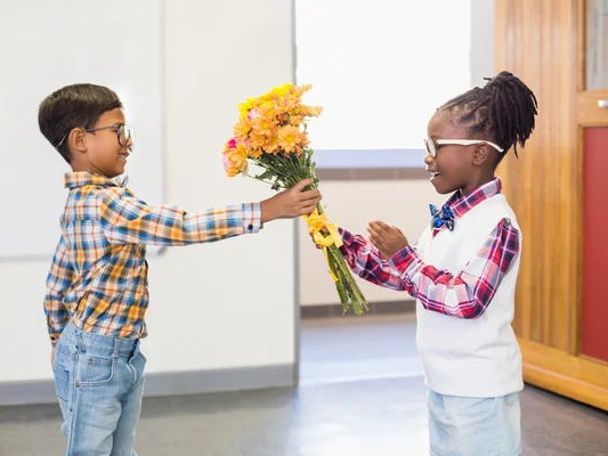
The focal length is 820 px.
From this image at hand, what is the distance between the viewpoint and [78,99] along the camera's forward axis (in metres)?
2.01

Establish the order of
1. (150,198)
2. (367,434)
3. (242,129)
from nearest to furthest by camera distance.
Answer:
(242,129) → (367,434) → (150,198)

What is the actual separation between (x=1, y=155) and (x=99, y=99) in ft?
6.44

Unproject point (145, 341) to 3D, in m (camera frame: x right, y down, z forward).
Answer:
(-0.77, 0.55, 3.98)

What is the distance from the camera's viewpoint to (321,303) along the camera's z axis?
601cm

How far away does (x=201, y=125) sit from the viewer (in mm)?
3983

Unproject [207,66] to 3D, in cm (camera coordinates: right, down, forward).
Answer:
(-47, -78, 398)

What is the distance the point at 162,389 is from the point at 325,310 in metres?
2.22

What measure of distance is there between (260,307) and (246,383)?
1.26 feet

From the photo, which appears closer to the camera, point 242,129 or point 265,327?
point 242,129

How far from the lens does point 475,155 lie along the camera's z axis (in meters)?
1.81

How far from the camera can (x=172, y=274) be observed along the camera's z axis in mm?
3996

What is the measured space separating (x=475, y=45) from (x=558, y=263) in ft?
5.07

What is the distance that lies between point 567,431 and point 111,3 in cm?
275

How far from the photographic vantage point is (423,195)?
20.0ft

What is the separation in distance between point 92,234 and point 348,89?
4345 mm

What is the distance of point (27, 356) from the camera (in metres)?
3.87

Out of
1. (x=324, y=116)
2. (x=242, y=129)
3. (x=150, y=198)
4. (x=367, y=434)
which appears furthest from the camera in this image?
(x=324, y=116)

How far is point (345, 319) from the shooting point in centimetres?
598

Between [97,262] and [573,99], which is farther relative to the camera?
[573,99]

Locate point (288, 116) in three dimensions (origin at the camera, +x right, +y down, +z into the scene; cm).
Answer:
(-4, -25, 184)

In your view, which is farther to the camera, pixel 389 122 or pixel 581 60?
pixel 389 122

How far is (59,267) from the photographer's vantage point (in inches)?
82.2
